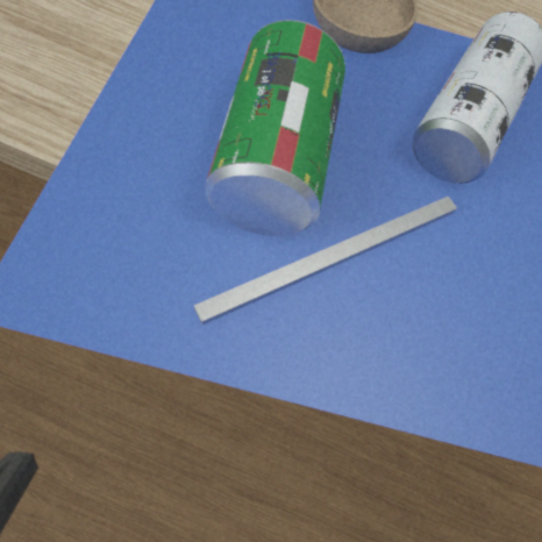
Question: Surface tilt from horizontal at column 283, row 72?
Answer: 6°

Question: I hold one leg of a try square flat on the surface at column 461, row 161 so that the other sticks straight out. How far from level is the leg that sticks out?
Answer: 0°

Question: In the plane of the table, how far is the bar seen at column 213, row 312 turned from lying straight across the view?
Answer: 27°

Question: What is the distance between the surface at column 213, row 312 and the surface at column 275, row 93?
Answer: 127 mm

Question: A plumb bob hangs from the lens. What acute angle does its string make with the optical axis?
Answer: 27°

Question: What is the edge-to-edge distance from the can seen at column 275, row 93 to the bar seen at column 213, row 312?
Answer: 16 mm

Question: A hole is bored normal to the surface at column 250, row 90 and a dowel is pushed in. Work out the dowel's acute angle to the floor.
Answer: 54°

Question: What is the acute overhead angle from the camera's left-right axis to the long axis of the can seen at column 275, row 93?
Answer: 79°

